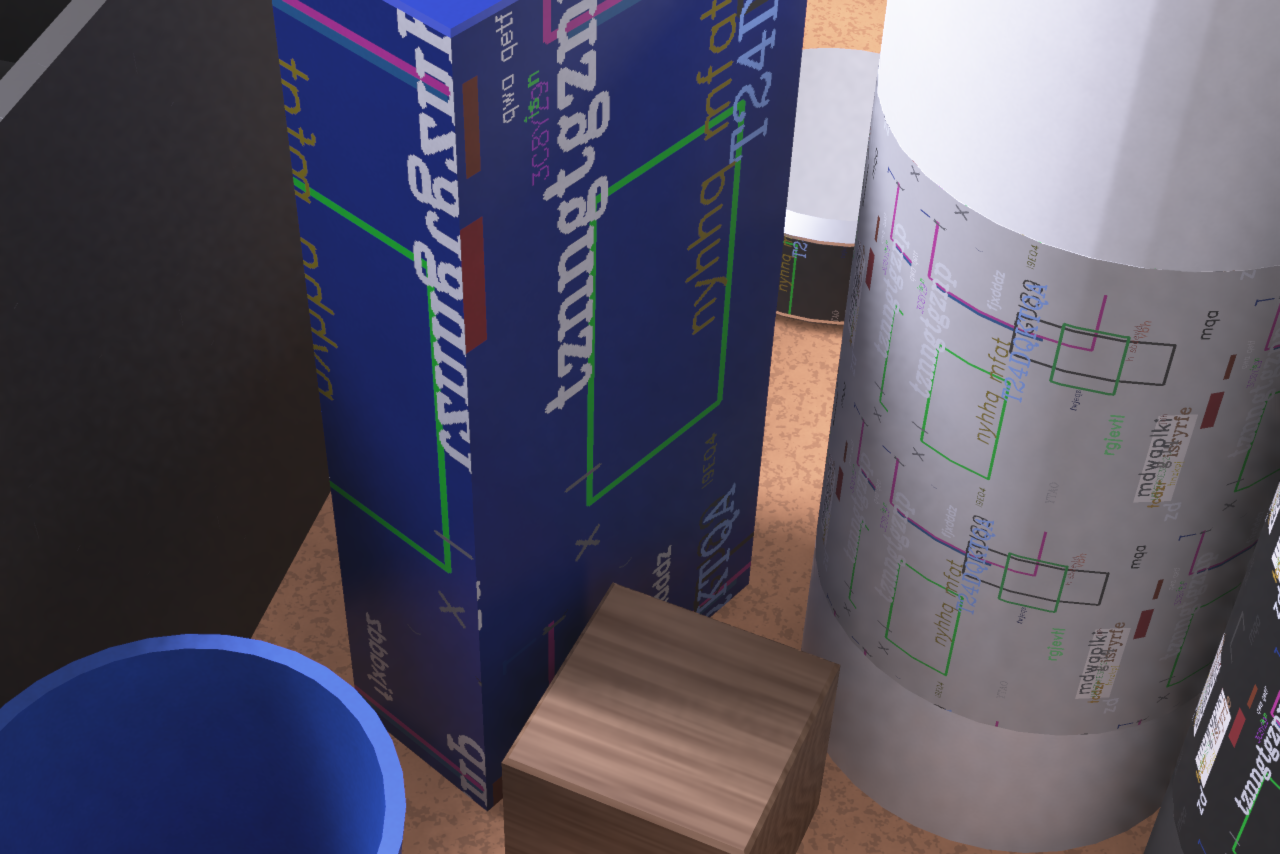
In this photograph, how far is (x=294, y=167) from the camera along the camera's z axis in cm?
32.2

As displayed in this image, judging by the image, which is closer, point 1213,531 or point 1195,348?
point 1195,348

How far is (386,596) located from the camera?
0.385m

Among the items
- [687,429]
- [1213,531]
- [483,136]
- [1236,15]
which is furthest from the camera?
[687,429]

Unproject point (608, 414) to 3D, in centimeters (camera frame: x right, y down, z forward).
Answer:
(-0.6, -0.2, 36.2)

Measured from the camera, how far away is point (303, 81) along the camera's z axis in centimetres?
30.7

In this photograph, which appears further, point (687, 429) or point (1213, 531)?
point (687, 429)

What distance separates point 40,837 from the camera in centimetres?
31.9

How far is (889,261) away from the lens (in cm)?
33.0

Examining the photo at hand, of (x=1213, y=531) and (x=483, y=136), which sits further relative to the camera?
(x=1213, y=531)

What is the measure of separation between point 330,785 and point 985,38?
15.8 centimetres

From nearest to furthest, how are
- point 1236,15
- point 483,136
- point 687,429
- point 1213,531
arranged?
point 1236,15
point 483,136
point 1213,531
point 687,429

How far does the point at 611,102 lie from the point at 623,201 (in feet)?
0.073

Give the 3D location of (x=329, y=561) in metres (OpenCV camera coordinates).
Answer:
(-0.072, 0.031, 0.455)

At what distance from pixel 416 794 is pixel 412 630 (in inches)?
1.75

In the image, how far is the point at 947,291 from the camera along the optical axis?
1.041 feet

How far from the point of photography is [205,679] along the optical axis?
0.320m

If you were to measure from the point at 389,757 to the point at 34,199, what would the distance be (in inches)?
4.00

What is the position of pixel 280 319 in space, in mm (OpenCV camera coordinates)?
(-76, -23, 415)

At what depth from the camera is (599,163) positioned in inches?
12.55

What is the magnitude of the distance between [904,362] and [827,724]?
86 mm

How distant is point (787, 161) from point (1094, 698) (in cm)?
11.5

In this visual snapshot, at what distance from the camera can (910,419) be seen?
0.341 metres
